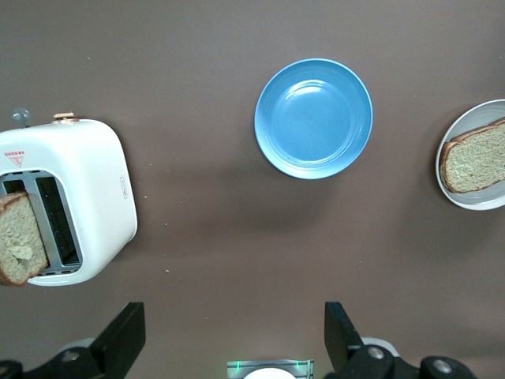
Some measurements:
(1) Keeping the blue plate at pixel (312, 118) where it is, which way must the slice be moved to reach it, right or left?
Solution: Right.
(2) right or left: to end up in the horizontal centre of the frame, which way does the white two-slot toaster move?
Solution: Right.
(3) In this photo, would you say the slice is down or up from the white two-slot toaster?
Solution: Down.
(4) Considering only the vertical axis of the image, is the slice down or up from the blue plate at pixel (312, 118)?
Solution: Down.
